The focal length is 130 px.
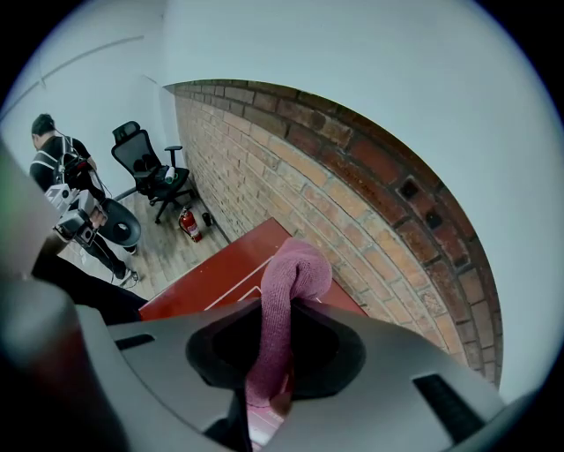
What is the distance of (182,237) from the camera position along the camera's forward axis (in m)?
1.34

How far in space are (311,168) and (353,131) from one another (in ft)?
0.46

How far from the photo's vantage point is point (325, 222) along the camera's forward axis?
1.261ft

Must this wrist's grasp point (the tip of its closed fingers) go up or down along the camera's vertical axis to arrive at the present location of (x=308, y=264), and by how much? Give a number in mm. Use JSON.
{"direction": "up", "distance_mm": 28}

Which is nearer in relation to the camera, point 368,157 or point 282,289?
point 282,289

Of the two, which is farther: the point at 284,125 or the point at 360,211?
the point at 284,125

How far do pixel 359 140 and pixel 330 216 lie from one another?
205mm

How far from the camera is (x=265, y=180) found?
0.50m

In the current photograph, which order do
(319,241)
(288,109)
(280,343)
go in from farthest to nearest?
(319,241), (288,109), (280,343)

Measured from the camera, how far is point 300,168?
1.177 ft

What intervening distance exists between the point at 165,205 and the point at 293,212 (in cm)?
171.9

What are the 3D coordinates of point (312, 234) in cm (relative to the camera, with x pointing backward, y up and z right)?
(-44.7, -0.7, 11.3)

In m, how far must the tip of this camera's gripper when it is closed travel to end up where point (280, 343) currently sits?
0.04

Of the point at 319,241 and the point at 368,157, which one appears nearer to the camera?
the point at 368,157

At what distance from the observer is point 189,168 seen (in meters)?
1.47

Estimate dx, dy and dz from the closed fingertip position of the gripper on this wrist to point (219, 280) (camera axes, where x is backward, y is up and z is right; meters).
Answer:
(-0.014, 0.006, -0.051)

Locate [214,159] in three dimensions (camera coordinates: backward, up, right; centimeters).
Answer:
(-76.8, 48.1, -42.6)

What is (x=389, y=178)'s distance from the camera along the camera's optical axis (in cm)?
21.0

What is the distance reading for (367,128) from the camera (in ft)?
0.63

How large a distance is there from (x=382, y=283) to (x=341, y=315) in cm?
37.3

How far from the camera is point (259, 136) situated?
1.341 feet

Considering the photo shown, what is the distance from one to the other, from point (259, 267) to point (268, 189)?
430 millimetres

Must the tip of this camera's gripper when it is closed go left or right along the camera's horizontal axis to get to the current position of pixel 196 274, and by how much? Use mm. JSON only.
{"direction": "left", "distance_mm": 76}

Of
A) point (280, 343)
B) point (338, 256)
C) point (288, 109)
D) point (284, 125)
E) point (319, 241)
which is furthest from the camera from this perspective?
point (319, 241)

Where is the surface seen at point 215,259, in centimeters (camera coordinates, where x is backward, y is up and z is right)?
(-13.0, -2.8, -6.6)

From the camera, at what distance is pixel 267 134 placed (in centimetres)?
38.1

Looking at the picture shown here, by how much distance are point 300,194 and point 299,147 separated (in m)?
0.14
